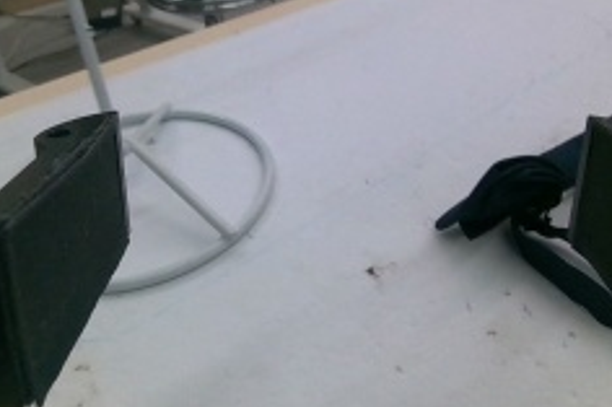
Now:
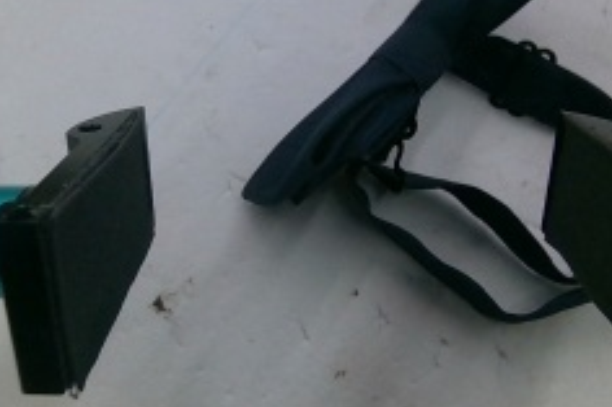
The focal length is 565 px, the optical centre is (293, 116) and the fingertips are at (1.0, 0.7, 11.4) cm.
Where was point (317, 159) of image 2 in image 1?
[482, 205]
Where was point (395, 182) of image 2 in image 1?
[545, 225]
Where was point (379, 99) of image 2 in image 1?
[528, 172]
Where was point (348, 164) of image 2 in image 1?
[511, 217]
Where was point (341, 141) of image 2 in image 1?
[498, 194]
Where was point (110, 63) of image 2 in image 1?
[352, 151]
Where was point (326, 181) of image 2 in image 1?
[495, 228]
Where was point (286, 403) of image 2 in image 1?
[451, 339]
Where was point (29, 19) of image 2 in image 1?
[305, 122]
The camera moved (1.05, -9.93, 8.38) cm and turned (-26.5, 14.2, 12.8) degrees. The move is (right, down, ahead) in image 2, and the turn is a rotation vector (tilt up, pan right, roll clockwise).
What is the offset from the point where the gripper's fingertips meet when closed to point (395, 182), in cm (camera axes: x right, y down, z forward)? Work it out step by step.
In image 1: (545, 225)
Lens distortion: small
Corrected for the turn = (545, 225) rotated by (26.5, -14.2, -12.8) degrees = (384, -81)
Shift in y = -81 - 182 = -263 px
Pixels from centre = -81 - 116 = -197 px
Depth = (focal length * move down - pixels from centre * move ahead) / shift = (565 * (-9.93) - (-197) * 8.38) / (-263) = (-5610.45 - (-1650.86)) / (-263) = -3959.59 / (-263) = 15.1 cm
Right of the camera = (x - centre x) * depth / focal length = (395 - 293) * 15.1 / 565 = 2.7 cm
Down from the camera = (y - centre y) * depth / focal length = (182 - 116) * 15.1 / 565 = 1.8 cm
From the fingertips = (right, down, depth) - fingertips = (2.7, 1.8, 15.1) - (1.0, 0.7, 11.4) = (1.7, 1.1, 3.7) cm
Would closing now pinch that exact spot? no
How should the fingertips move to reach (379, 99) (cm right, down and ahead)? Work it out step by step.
In image 1: (528, 172)
Lens distortion: small
Corrected for the turn = (528, 172) rotated by (26.5, -14.2, -12.8) degrees = (364, -133)
Shift in y = -133 - 99 = -232 px
Pixels from centre = -133 - 116 = -249 px
Depth = (focal length * move down - pixels from centre * move ahead) / shift = (565 * (-9.93) - (-249) * 8.38) / (-232) = (-5610.45 - (-2086.62)) / (-232) = -3523.83 / (-232) = 15.2 cm
Right of the camera = (x - centre x) * depth / focal length = (379 - 293) * 15.2 / 565 = 2.3 cm
Down from the camera = (y - centre y) * depth / focal length = (99 - 116) * 15.2 / 565 = -0.5 cm
From the fingertips = (right, down, depth) - fingertips = (2.3, -0.5, 15.2) - (1.0, 0.7, 11.4) = (1.3, -1.2, 3.8) cm
Would closing now pinch that exact spot? no
